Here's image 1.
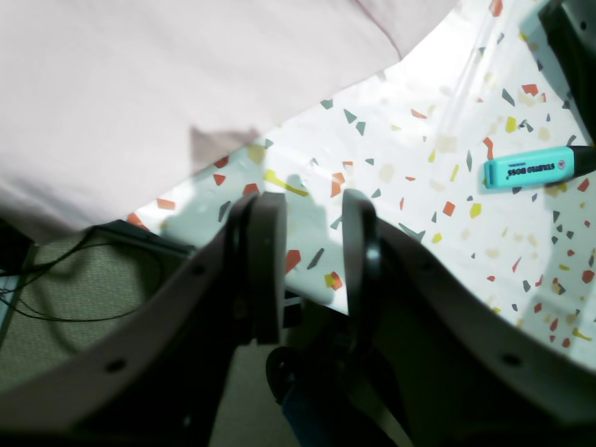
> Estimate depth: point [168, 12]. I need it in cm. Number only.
19.0
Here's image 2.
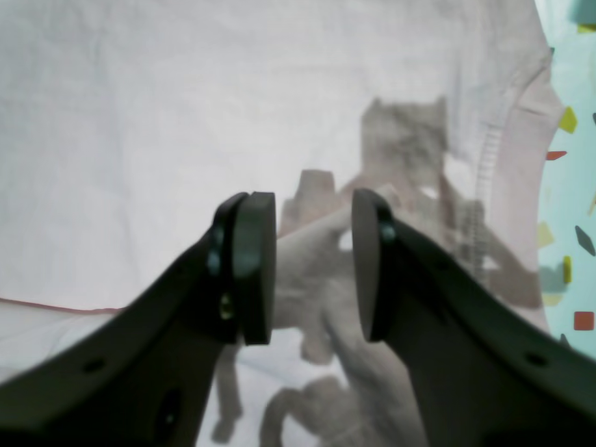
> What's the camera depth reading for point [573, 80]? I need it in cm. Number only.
19.0
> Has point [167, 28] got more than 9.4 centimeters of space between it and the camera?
Yes
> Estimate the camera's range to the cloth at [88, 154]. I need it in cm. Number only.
21.1
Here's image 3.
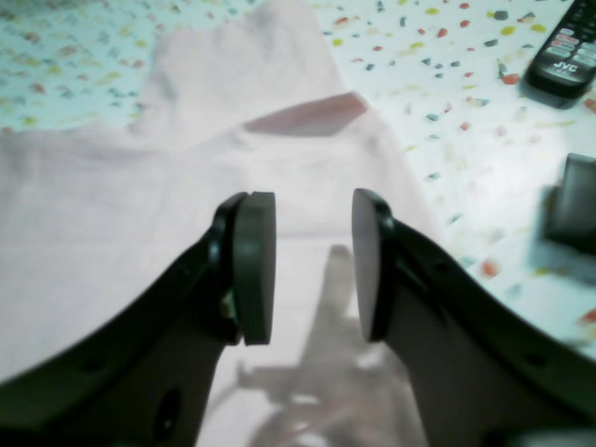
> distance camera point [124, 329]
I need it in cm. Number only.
6.4
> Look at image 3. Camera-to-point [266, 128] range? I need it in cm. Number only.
28.5
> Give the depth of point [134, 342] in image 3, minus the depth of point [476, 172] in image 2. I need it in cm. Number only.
-12.6
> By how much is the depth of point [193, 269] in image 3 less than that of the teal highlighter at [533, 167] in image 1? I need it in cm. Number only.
17.3
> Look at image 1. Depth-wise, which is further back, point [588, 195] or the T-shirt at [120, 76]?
point [588, 195]
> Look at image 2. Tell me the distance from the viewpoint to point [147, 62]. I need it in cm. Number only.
21.1
